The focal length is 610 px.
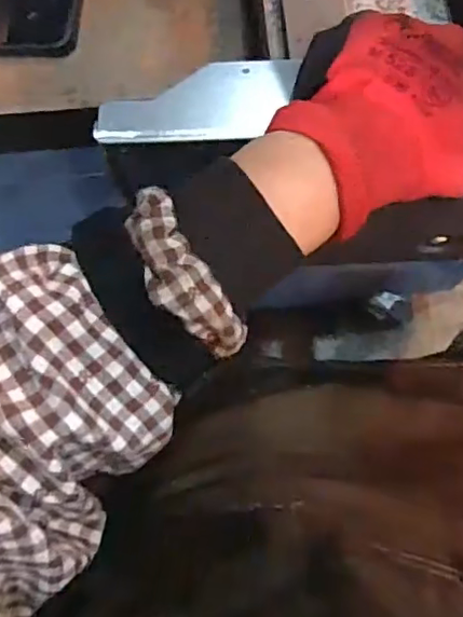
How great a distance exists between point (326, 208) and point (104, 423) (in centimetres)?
11.6

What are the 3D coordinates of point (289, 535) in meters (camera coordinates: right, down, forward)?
(0.044, 0.159, 0.477)

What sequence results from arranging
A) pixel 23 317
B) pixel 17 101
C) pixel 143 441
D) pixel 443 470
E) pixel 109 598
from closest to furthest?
pixel 23 317
pixel 143 441
pixel 17 101
pixel 109 598
pixel 443 470

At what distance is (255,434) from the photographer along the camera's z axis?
553 mm

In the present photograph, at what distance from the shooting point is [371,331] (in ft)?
3.79

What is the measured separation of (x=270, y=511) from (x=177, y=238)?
0.33 m

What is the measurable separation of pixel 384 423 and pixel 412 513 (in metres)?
0.09

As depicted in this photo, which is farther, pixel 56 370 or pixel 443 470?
pixel 443 470

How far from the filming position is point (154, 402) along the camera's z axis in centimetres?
24.2

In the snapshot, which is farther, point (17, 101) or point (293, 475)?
point (293, 475)

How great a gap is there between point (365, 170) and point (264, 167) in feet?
0.13

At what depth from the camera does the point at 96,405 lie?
23.2 cm

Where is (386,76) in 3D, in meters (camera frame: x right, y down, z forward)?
(0.068, -0.102, 0.250)

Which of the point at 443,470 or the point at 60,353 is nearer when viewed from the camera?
the point at 60,353

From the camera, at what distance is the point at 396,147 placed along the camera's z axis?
0.791 feet

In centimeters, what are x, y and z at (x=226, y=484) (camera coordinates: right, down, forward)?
(-0.3, 13.4, 51.4)

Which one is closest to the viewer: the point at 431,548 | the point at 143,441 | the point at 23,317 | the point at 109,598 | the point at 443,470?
the point at 23,317

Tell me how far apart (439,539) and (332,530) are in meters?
0.09

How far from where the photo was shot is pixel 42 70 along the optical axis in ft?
1.29

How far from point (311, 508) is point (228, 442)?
86mm

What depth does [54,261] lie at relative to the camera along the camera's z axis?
0.798 feet

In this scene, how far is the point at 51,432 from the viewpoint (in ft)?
0.71

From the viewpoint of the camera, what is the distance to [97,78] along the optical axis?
0.39 m
